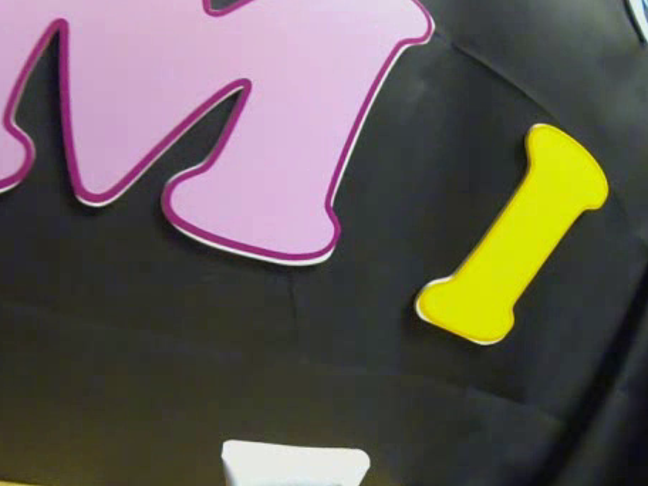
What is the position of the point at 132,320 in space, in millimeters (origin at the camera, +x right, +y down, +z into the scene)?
(-150, 64, 330)

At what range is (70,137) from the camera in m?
0.27

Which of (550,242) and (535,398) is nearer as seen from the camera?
(550,242)

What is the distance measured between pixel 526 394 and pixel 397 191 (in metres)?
0.44

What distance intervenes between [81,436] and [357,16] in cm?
48.6

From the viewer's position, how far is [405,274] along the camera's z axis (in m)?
0.44

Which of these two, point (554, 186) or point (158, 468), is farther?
point (554, 186)

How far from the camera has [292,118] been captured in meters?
0.35

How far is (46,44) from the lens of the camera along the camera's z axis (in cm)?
23.9

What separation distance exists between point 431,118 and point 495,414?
0.48 metres

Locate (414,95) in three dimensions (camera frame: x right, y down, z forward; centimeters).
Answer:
(8.1, -15.5, 39.1)

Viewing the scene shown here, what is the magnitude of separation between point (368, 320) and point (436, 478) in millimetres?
385

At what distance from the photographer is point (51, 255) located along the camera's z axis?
286 millimetres

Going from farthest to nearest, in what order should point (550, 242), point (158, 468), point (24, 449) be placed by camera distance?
point (550, 242)
point (158, 468)
point (24, 449)

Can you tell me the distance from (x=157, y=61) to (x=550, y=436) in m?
0.85

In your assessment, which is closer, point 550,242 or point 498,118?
point 498,118

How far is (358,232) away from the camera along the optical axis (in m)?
0.41

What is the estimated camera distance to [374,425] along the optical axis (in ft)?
1.63

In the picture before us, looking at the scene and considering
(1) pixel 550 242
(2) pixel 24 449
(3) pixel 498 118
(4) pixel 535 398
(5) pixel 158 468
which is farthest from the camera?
(4) pixel 535 398

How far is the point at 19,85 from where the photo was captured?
24.0cm

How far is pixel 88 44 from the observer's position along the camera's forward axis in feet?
0.84

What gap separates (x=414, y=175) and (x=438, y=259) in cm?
10.5

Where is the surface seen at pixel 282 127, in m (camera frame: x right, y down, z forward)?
(-0.030, -0.104, 0.344)
